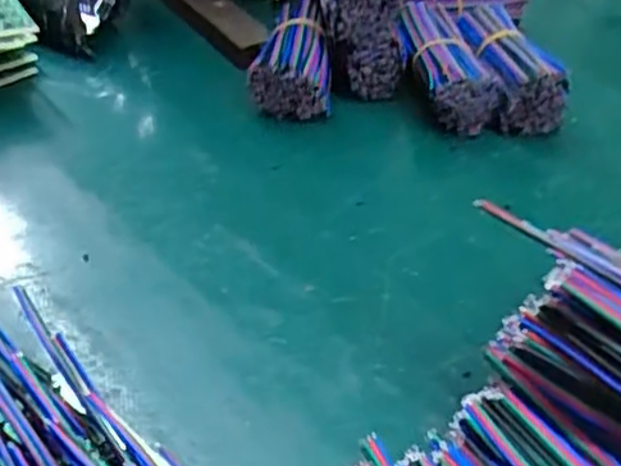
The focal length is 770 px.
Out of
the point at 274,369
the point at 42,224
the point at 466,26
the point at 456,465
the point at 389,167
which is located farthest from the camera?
the point at 466,26

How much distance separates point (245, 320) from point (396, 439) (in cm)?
8.1

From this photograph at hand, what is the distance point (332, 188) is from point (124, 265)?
0.116m

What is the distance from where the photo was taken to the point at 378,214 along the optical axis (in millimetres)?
390

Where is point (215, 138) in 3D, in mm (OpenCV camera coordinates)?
(-54, -54, 437)

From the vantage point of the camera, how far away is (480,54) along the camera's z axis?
1.575ft

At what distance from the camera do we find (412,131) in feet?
1.495

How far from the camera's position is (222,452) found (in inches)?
11.02

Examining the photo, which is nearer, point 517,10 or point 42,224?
point 42,224

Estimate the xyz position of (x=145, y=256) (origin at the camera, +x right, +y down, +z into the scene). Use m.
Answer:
(-0.076, 0.011, 0.349)

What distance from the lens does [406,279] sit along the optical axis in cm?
35.0

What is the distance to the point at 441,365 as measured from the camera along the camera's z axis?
309 mm

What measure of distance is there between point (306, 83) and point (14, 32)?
0.175 metres

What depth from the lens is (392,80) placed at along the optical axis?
0.474 m

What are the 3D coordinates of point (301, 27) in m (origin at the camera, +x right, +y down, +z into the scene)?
(-0.006, -0.127, 0.476)

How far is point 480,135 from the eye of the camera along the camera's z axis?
1.486ft

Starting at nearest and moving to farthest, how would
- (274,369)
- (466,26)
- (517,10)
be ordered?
(274,369) → (466,26) → (517,10)

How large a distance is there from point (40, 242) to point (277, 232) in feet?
0.372

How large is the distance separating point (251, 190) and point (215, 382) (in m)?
0.127

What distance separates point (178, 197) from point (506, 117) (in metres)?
0.193

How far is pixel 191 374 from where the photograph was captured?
305mm

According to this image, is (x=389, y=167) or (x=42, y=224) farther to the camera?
(x=389, y=167)

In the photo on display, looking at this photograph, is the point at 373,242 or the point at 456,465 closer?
the point at 456,465
